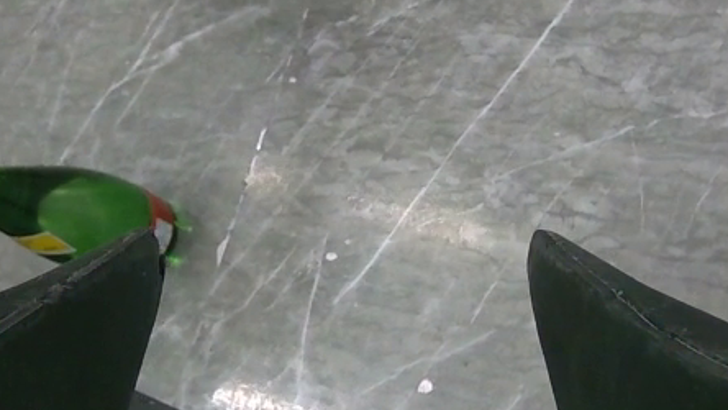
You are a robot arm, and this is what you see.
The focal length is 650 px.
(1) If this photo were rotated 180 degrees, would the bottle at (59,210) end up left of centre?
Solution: no
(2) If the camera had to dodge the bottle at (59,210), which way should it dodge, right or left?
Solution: right
